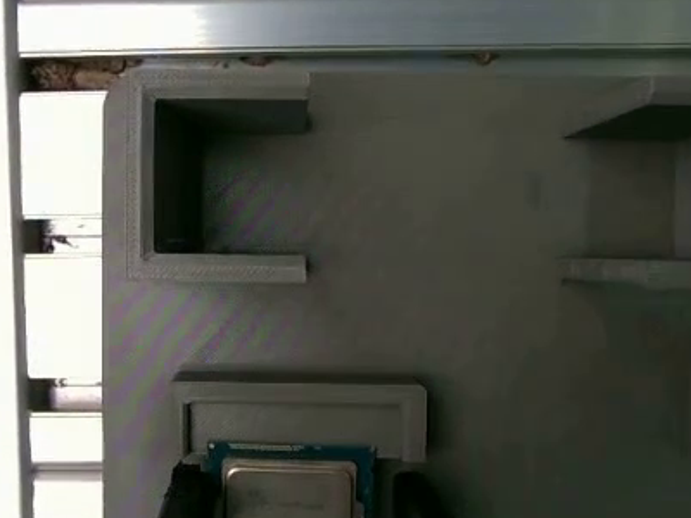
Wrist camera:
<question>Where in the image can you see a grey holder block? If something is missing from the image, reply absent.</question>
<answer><448, 199></answer>
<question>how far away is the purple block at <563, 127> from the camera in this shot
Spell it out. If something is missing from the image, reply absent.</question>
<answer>absent</answer>
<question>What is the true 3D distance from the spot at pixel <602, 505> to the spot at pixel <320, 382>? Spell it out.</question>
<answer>eight centimetres</answer>
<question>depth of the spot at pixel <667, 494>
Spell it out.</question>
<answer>seventeen centimetres</answer>
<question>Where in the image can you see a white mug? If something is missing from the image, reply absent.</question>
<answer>absent</answer>
